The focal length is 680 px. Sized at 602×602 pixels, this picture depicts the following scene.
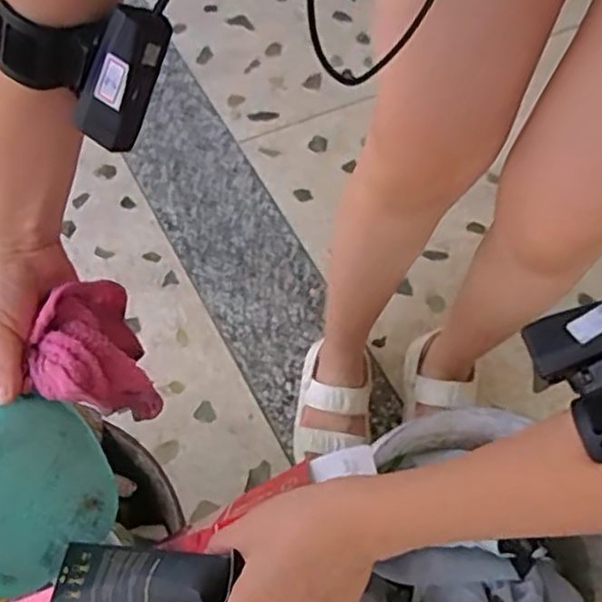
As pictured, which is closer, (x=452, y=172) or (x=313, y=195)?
(x=452, y=172)

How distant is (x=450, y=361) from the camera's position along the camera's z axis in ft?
3.15

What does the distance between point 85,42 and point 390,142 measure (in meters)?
0.33

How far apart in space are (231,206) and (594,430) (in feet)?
3.29

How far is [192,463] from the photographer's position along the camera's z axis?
0.95 m

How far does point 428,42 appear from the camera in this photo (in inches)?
22.32

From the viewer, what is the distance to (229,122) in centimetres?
135.2

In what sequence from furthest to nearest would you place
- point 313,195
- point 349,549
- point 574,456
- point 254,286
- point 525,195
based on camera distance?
point 313,195
point 254,286
point 525,195
point 349,549
point 574,456

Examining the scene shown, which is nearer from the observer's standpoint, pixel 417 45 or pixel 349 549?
pixel 349 549

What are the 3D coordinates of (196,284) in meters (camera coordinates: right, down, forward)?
(-0.178, -0.024, 1.137)

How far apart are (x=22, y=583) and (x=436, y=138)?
1.642 feet

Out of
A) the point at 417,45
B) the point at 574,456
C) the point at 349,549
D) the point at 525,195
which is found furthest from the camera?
the point at 525,195

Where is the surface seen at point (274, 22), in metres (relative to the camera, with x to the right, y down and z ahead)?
(-0.065, -0.556, 1.503)

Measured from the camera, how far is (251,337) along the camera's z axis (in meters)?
1.09

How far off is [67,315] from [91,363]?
0.152 ft

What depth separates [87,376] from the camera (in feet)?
1.45

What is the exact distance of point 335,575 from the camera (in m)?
0.36

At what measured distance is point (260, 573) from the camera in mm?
356

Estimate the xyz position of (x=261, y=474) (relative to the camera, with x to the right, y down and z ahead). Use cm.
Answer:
(-5.8, 25.3, 96.0)

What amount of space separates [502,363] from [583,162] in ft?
1.84

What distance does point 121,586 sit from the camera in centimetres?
40.5

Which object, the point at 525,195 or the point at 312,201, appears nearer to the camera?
the point at 525,195

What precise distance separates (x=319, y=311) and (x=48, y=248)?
690mm
